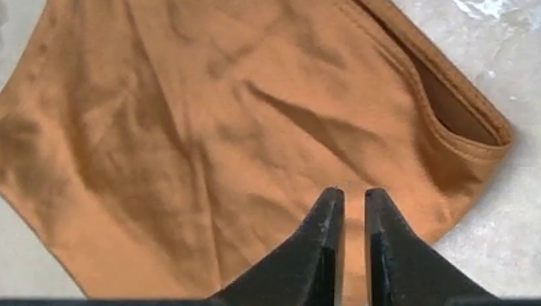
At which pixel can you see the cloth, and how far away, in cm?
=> (211,103), 29.4 cm
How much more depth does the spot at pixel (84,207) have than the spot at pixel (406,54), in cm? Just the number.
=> 14.2
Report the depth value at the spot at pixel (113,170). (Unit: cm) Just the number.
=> 35.2
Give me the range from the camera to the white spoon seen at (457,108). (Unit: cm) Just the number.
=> no white spoon visible
